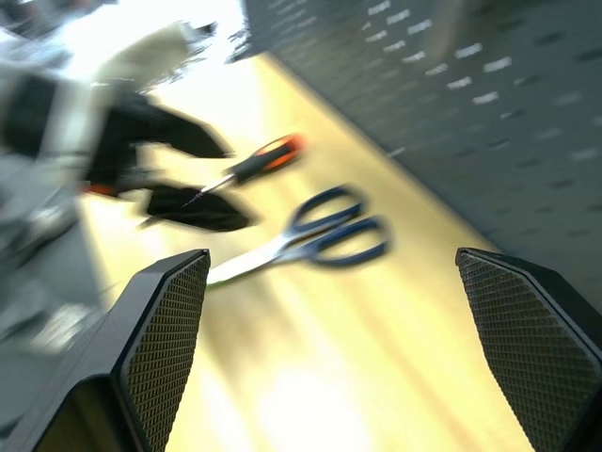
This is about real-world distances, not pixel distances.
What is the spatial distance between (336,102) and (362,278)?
0.235 metres

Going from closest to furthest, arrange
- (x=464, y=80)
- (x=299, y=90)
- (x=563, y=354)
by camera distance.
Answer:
(x=563, y=354) < (x=464, y=80) < (x=299, y=90)

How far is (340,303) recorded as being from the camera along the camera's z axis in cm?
30.0

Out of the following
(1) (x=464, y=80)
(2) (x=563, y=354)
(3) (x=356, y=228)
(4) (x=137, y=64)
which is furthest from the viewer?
(3) (x=356, y=228)

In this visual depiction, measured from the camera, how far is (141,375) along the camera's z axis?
6.3cm

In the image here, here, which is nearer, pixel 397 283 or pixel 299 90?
pixel 397 283

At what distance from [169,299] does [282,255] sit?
0.843ft

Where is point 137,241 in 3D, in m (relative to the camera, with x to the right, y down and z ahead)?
(-0.154, 0.017, 0.359)

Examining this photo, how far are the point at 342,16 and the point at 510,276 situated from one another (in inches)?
13.73

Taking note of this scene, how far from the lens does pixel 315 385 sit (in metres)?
0.260

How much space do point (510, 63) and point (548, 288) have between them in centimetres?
21.8

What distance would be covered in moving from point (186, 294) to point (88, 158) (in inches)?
6.33

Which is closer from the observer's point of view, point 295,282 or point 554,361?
point 554,361

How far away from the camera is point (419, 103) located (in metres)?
0.325

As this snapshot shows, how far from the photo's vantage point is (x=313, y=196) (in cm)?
38.0

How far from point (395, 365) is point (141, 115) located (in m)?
0.235

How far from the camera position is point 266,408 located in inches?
9.95

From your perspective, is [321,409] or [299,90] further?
[299,90]

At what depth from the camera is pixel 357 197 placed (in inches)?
14.61

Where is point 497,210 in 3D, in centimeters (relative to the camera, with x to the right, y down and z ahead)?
(16.8, -1.1, 30.9)

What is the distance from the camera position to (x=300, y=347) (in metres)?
0.278

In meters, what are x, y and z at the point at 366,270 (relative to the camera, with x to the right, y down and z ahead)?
(0.060, 0.040, 0.318)

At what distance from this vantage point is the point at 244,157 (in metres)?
0.428
